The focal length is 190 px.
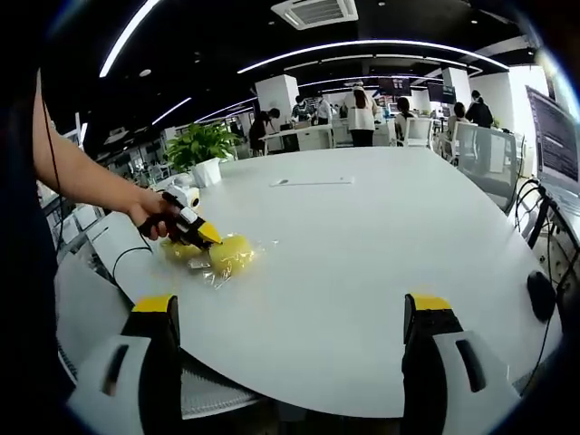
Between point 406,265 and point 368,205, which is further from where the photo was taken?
point 368,205

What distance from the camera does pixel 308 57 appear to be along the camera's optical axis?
11.692 feet

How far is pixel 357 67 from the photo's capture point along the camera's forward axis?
4.32 metres

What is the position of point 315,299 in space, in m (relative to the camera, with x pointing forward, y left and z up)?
(0.237, -0.033, -0.114)

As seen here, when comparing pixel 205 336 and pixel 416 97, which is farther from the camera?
pixel 416 97

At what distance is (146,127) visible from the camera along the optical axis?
4384 mm

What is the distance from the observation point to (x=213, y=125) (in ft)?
2.68

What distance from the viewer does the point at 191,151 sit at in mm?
772

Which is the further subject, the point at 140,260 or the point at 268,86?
the point at 268,86

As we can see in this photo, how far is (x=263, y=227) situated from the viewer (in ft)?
1.43

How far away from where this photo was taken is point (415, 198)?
1.354 ft

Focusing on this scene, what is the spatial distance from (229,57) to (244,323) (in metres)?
4.30

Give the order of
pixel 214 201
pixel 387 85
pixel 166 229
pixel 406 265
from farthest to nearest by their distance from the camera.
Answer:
pixel 387 85 → pixel 214 201 → pixel 166 229 → pixel 406 265

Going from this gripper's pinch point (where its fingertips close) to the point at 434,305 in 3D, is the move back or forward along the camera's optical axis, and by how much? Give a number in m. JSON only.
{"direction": "back", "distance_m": 0.055}

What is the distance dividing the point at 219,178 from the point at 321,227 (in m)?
0.73

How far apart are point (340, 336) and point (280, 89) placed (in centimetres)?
571.5

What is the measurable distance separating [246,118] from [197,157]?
5307mm

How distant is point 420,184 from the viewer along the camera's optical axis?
47.2cm

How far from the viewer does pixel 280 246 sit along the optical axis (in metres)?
0.36

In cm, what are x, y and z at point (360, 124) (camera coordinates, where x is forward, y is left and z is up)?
(228.1, -94.1, 122.7)

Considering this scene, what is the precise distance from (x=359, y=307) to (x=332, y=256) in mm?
109

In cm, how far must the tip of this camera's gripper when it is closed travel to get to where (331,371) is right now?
11.1

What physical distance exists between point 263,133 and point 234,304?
4397 millimetres

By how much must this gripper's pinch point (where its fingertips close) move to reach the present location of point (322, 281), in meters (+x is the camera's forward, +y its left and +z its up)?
(0.135, -0.034, -0.042)

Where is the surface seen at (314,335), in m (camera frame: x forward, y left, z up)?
(0.188, -0.027, -0.140)

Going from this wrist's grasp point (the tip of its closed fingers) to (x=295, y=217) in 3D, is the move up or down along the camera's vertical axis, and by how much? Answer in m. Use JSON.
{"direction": "up", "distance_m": 0.050}

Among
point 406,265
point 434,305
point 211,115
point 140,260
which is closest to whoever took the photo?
point 434,305
